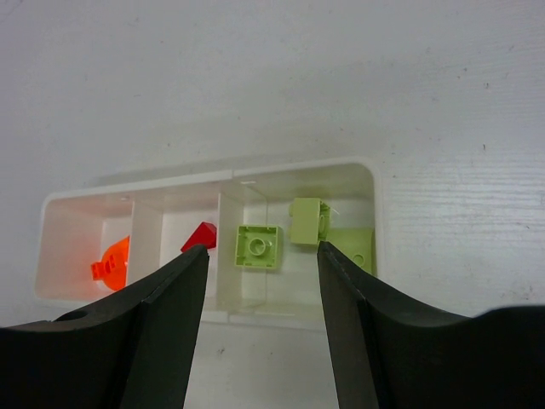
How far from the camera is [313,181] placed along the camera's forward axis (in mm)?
228

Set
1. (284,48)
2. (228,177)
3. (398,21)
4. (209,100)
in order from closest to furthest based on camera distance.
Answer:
(228,177), (398,21), (284,48), (209,100)

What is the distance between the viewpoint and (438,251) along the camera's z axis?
22.4 centimetres

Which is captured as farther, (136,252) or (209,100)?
(209,100)

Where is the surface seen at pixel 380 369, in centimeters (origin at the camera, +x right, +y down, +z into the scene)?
(2.0, 3.1, 6.4)

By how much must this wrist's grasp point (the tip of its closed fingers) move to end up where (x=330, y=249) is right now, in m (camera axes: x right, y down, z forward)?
(0.028, -0.002, -0.015)

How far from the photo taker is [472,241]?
0.712 feet

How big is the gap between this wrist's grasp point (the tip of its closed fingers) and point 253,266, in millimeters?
100

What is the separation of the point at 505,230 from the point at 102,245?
0.348 meters

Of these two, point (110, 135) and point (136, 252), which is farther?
point (110, 135)

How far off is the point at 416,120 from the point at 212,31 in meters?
0.223

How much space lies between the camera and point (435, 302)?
21.9 cm

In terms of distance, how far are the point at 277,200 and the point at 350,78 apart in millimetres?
114

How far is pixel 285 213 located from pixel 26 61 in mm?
461

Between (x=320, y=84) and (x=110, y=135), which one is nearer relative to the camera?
(x=320, y=84)

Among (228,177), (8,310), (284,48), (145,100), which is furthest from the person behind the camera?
(8,310)

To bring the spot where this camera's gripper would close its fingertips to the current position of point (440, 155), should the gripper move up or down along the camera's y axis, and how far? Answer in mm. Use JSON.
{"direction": "up", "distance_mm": 55}

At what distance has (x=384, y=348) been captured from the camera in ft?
0.198

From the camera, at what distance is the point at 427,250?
0.227 metres

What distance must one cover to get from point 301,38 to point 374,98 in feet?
0.299

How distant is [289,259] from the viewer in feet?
0.860

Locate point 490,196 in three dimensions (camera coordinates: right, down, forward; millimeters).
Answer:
(141, -7, 217)

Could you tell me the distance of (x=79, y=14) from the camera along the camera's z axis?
0.440 m

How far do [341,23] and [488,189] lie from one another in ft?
0.583

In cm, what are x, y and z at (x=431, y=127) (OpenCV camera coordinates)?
(11.2, -5.7, 23.9)

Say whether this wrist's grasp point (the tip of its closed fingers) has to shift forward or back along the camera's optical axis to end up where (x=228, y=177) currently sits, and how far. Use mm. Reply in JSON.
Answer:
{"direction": "forward", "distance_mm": 79}

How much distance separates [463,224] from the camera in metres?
0.221
